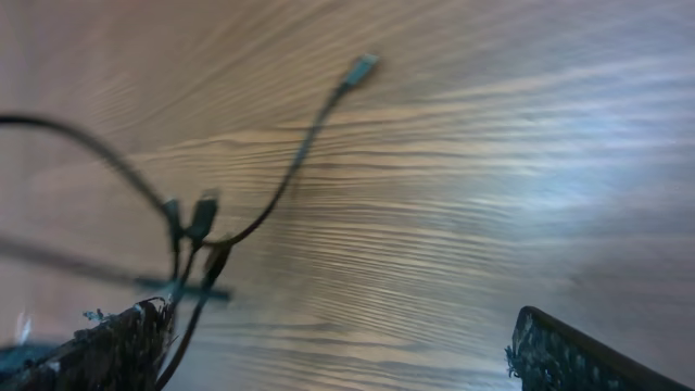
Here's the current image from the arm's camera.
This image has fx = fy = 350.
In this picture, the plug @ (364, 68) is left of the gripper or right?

The answer is right.

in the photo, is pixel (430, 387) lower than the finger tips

Yes.

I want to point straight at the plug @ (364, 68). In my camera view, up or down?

It has to go up to point at the plug @ (364, 68).

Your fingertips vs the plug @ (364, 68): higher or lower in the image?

The fingertips are lower in the image.

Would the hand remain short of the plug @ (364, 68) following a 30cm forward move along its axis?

no

